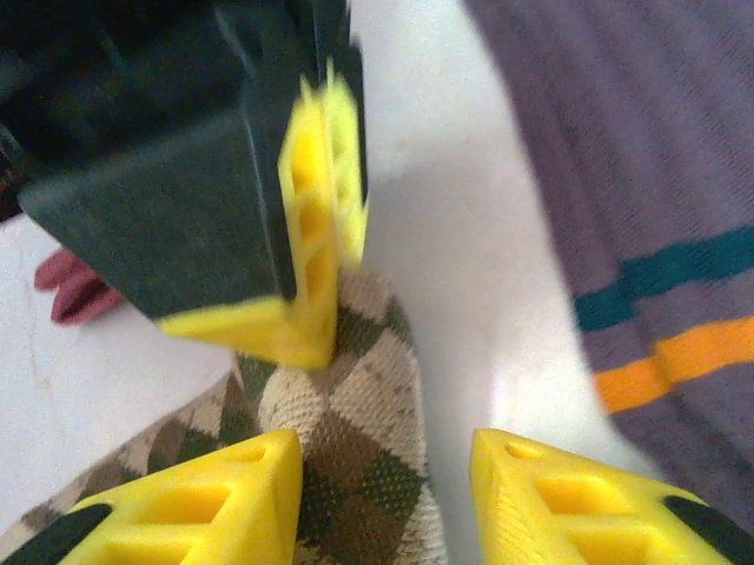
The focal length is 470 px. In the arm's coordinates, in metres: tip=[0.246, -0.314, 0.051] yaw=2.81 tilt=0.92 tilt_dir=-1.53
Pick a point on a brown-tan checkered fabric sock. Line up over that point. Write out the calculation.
Brown-tan checkered fabric sock: pixel (370, 511)
Where the gripper would land: (400, 454)
Offset right in the image ≈ -0.007 m
Offset up in the image ≈ -0.012 m
Image right, in the arm's axes = (cos(yaw), sin(yaw)) = (cos(2.81), sin(2.81)) = (-0.946, 0.326)
Image up, in the arm's axes = (-sin(yaw), cos(yaw)) = (-0.326, -0.946)
Move = offset right × image right + offset up × image up = -0.007 × (-0.946, 0.326) + (-0.012) × (-0.326, -0.946) = (0.011, 0.009) m
Goal = tip + move = (0.246, -0.314) + (0.011, 0.009) = (0.257, -0.305) m
Length of the move = √(0.011² + 0.009²) = 0.014 m
Lined up before moving (within 0.02 m)? 0.014 < 0.02, so yes
